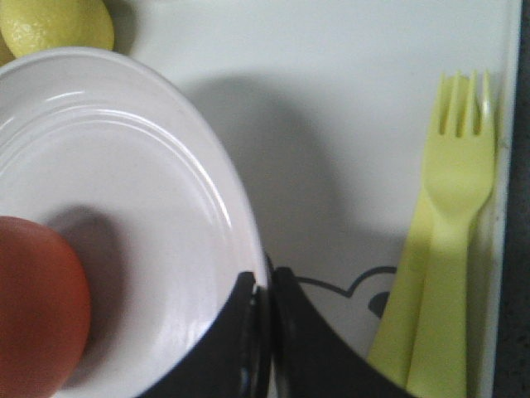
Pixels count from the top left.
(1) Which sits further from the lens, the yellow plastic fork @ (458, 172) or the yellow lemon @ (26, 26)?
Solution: the yellow lemon
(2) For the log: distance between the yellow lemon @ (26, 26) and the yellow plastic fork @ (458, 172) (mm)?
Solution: ~246 mm
